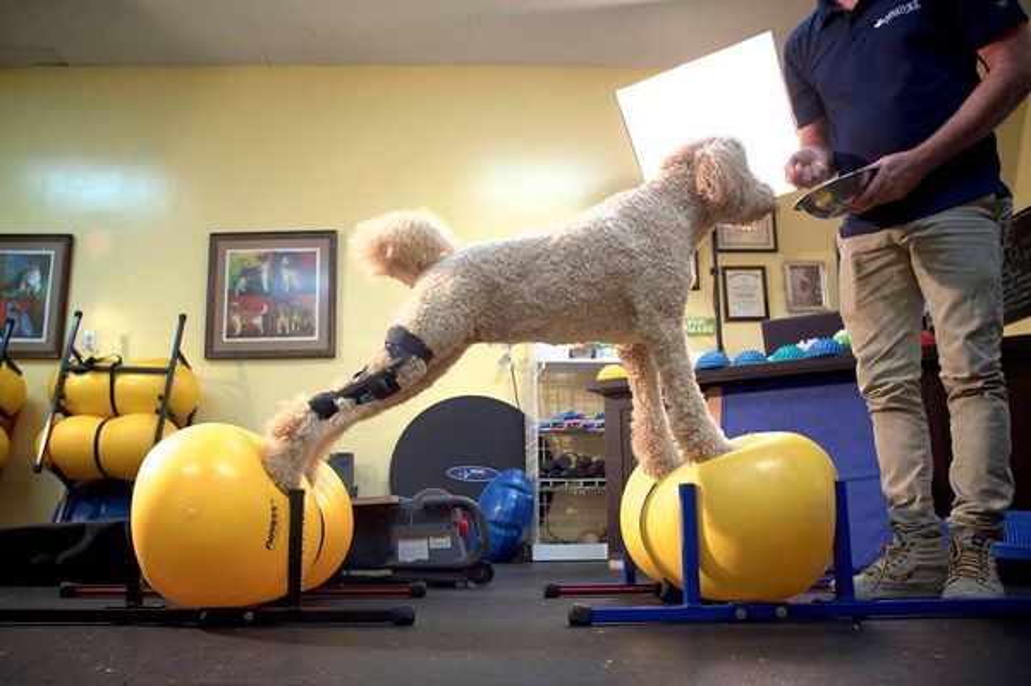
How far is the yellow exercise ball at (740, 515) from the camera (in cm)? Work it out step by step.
Opposite edges: (619, 515), (835, 515)
Real size ≈ 34.6 cm
Apparent size = 835 − 619 = 216 px
Focal length ≈ 750 px
Depth = focal length × real size / apparent size = 750 × 34.6 / 216 = 120.1 cm
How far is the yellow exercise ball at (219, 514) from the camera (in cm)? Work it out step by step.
Opposite edges: (210, 422), (210, 608)
Real size ≈ 29.6 cm
Apparent size = 608 − 422 = 186 px
Depth = focal length × real size / apparent size = 750 × 29.6 / 186 = 119.4 cm
